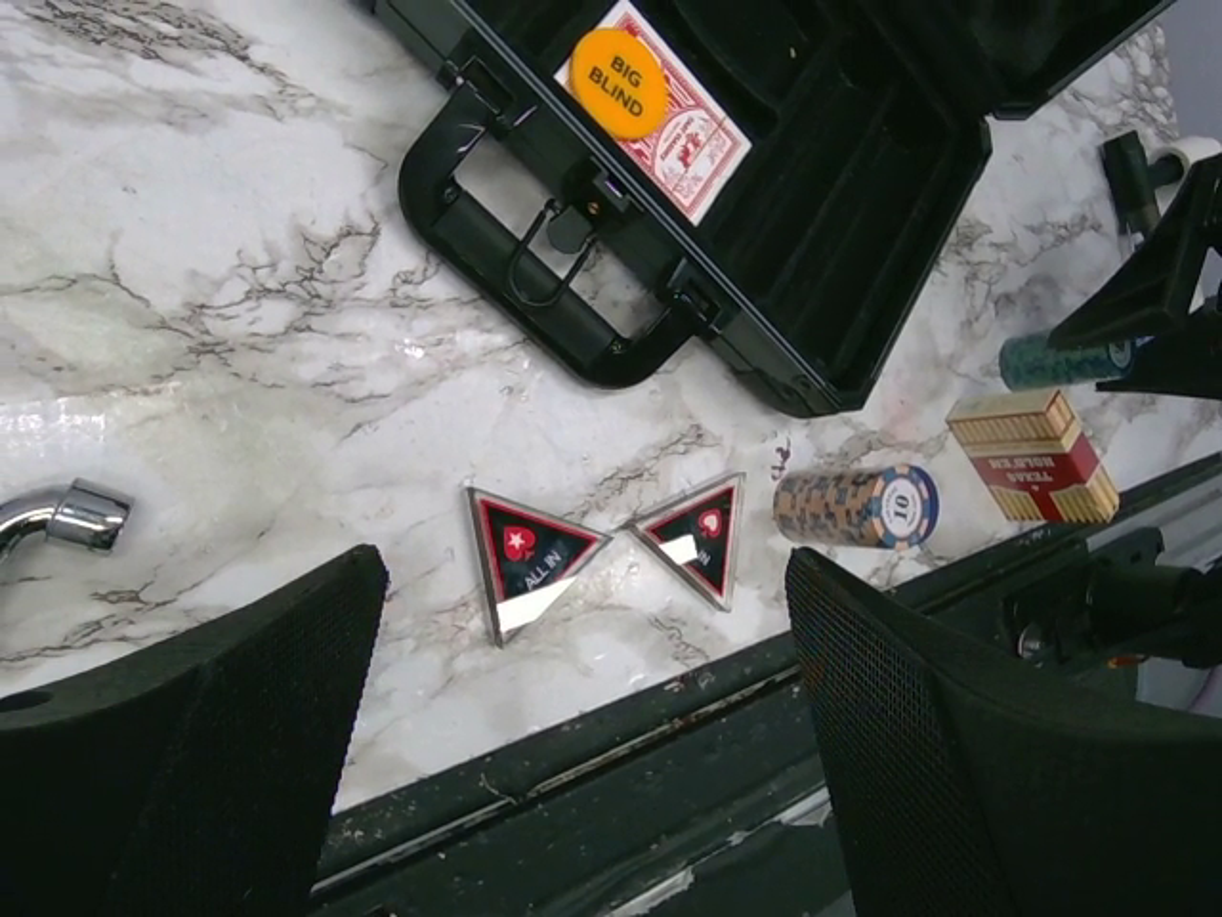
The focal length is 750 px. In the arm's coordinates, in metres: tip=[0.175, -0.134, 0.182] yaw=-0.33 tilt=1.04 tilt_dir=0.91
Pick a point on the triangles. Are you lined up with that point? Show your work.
Triangles: at (520, 556)
Where the gripper would land, going straight down: (384, 544)
Offset right in the image ≈ 0.057 m
Offset up in the image ≈ -0.006 m
Image right, in the arm's axes = (cos(yaw), sin(yaw)) = (cos(-0.33), sin(-0.33)) = (0.946, -0.324)
Image up, in the arm's axes = (-sin(yaw), cos(yaw)) = (0.324, 0.946)
Move = offset right × image right + offset up × image up = 0.057 × (0.946, -0.324) + (-0.006) × (0.324, 0.946) = (0.052, -0.024) m
Target = tip + move = (0.175, -0.134) + (0.052, -0.024) = (0.227, -0.158) m
Length of the move = √(0.052² + (-0.024)²) = 0.057 m
Lined up (within 0.02 m)? 0.057 ≥ 0.02, so no
